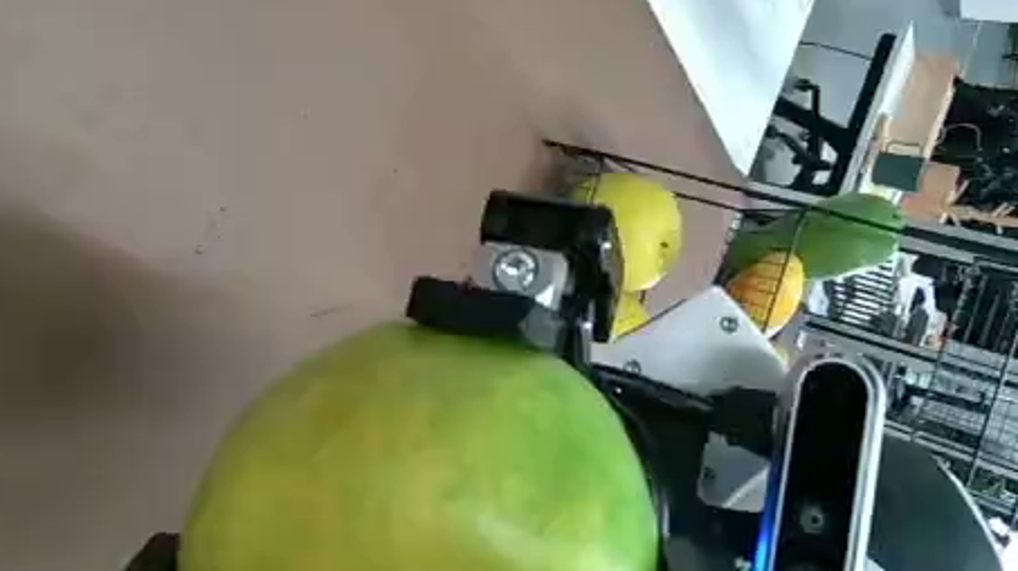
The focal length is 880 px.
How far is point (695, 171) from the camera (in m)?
1.113
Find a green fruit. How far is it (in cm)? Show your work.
Position in the image: (834, 246)
Endpoints: (802, 210), (823, 277)
Size in the image = sqrt((823 - 802)^2 + (277 - 210)^2) = 70 px
Real size: about 6.4 cm
Depth = focal length * real size / size in the image = 880 * 6.4 / 70 = 80.5 cm
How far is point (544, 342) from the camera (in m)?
0.155
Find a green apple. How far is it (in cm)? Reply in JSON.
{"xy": [419, 560], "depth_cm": 11.6}
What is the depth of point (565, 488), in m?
0.125
